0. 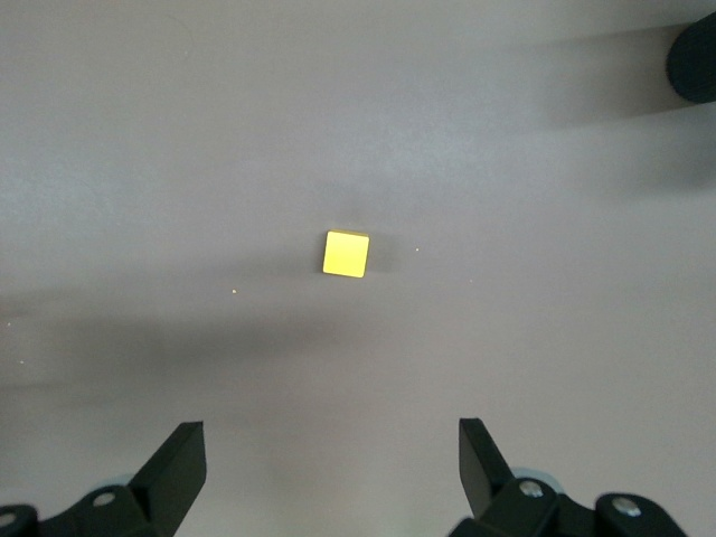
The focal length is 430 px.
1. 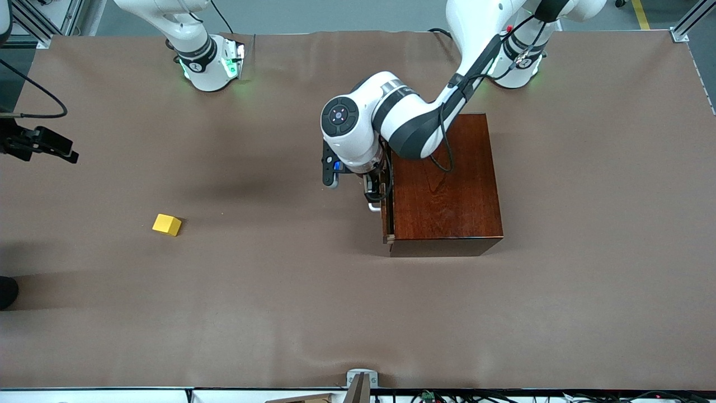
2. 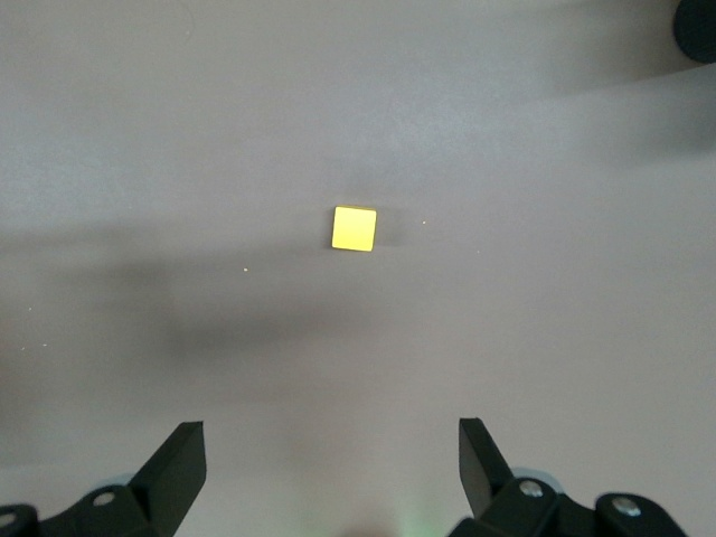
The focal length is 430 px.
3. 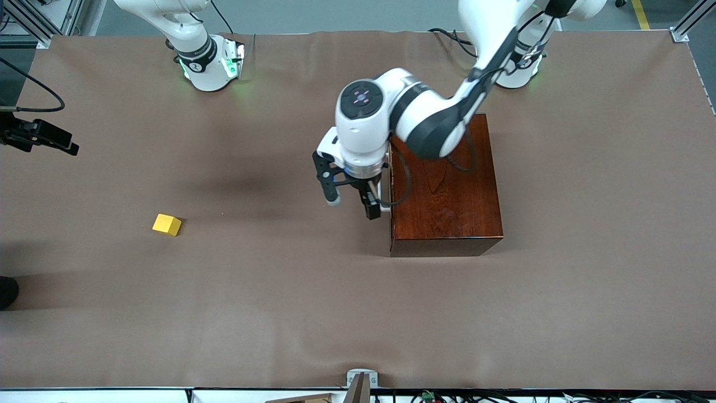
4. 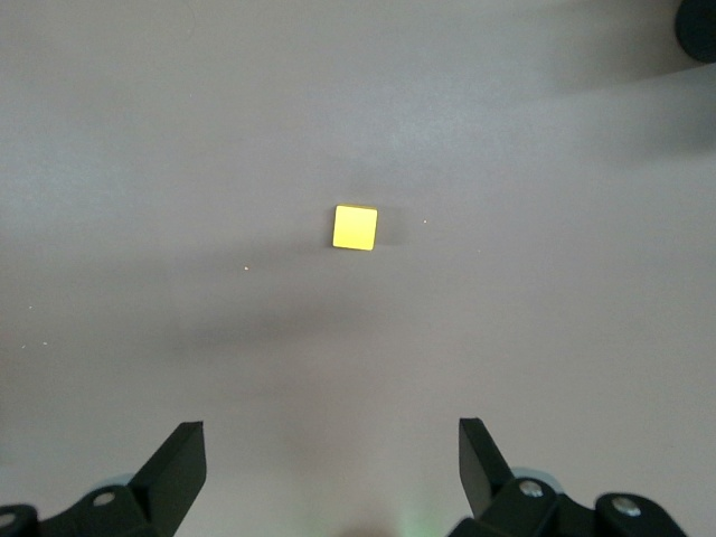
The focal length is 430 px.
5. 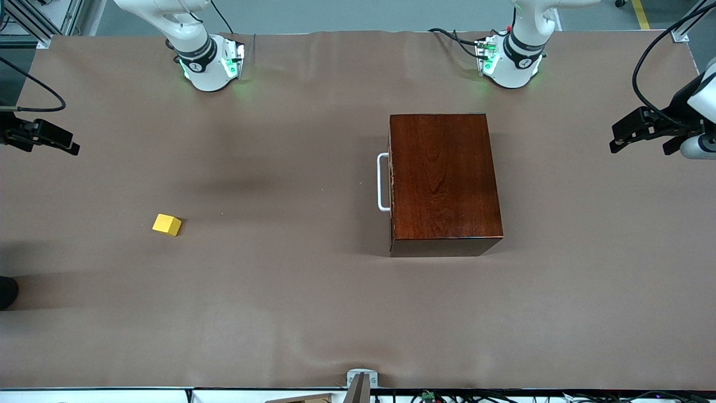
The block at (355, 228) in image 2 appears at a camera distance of five hundred twenty millimetres.
